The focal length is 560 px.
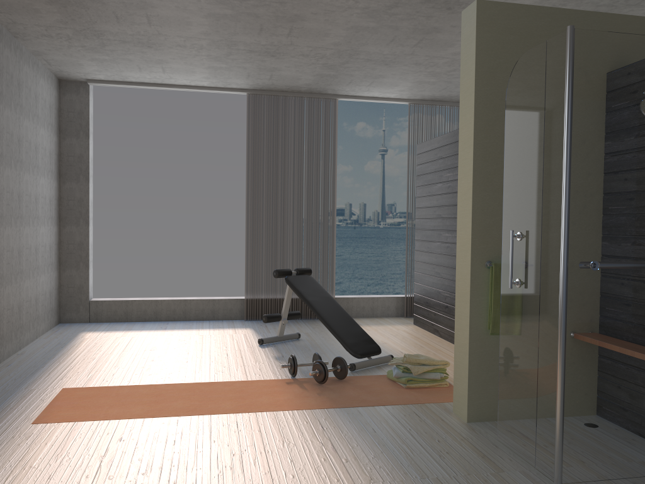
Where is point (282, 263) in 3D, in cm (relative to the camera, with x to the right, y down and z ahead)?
(-49, 26, 683)

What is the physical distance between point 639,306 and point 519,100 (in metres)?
1.16

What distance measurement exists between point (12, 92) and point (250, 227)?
286 cm

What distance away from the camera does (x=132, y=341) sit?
216 inches

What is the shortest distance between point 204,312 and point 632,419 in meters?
5.02

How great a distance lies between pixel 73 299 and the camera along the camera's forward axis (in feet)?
21.1

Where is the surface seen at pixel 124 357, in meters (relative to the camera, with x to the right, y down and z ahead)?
(-1.72, 1.00, 4.85)

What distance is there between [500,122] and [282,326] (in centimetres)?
306

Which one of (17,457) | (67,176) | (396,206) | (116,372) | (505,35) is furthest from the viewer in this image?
(396,206)

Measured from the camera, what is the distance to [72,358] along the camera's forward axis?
4800 mm

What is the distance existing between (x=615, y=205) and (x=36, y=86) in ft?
17.2

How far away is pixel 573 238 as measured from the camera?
2508 mm

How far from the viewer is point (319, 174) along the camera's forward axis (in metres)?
6.89

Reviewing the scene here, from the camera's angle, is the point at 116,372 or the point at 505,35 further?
the point at 116,372

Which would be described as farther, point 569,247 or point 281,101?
point 281,101

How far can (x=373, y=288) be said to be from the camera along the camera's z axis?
36813 millimetres

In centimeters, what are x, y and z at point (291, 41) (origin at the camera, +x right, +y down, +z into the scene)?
(-27, -174, 485)

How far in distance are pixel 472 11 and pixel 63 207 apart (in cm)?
499

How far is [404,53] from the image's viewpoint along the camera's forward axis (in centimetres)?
516

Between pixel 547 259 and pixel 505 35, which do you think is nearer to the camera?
pixel 547 259

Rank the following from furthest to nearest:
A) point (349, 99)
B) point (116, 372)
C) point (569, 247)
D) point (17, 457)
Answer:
point (349, 99), point (116, 372), point (17, 457), point (569, 247)

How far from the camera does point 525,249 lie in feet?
9.19

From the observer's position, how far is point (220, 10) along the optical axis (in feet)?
13.7
